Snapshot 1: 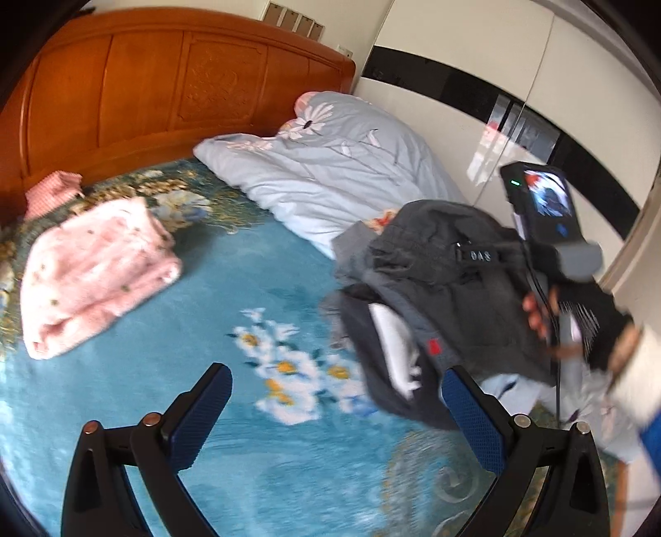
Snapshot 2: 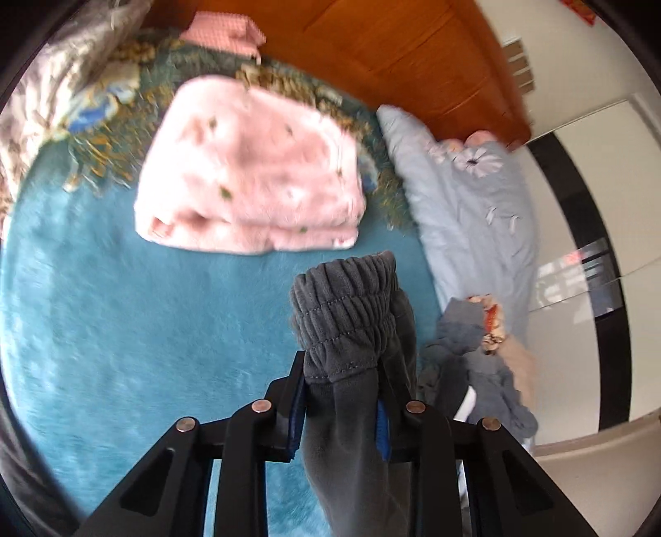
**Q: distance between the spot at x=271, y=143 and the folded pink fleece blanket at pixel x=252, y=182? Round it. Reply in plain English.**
Straight line: 3 inches.

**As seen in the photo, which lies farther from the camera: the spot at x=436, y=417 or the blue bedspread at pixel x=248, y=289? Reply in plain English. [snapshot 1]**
The blue bedspread at pixel x=248, y=289, it's more distant.

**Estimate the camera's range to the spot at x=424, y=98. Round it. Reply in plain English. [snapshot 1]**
The depth is 43 inches.

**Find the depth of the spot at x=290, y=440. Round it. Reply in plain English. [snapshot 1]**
It's 10 inches away.

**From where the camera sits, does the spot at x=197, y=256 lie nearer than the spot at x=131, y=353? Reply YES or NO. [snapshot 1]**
NO

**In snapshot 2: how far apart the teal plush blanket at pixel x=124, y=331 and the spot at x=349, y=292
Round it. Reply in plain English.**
Somewhere around 9 inches.

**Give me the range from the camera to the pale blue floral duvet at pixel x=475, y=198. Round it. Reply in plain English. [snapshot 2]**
The pale blue floral duvet at pixel x=475, y=198 sits about 29 inches away.

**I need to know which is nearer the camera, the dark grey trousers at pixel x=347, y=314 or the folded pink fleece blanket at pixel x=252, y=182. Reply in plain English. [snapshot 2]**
The dark grey trousers, it seems.

